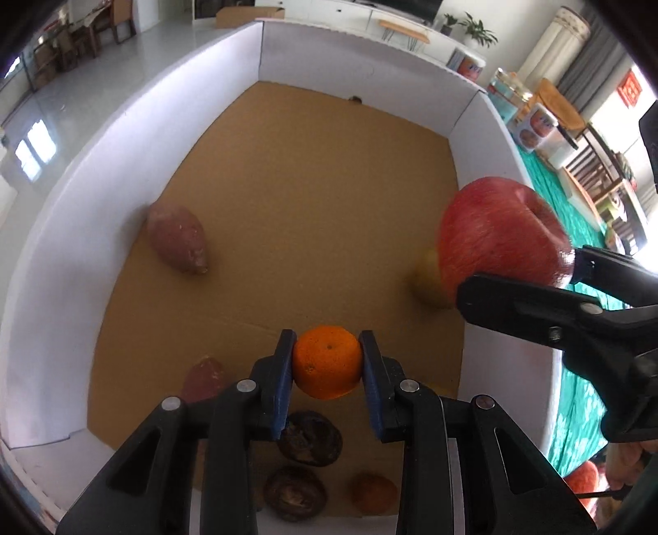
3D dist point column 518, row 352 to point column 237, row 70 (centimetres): 37
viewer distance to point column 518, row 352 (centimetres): 13
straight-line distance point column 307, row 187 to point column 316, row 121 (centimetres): 10
